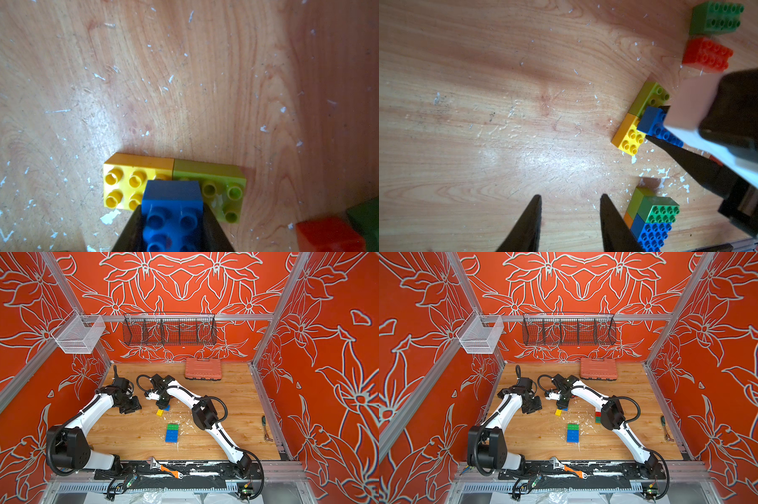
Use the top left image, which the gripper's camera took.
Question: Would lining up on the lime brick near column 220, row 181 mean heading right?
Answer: Yes.

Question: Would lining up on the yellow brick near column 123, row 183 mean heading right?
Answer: No.

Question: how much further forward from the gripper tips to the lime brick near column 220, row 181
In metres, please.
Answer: 0.016 metres.

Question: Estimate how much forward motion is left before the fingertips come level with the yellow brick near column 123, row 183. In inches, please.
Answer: 0.7 inches.

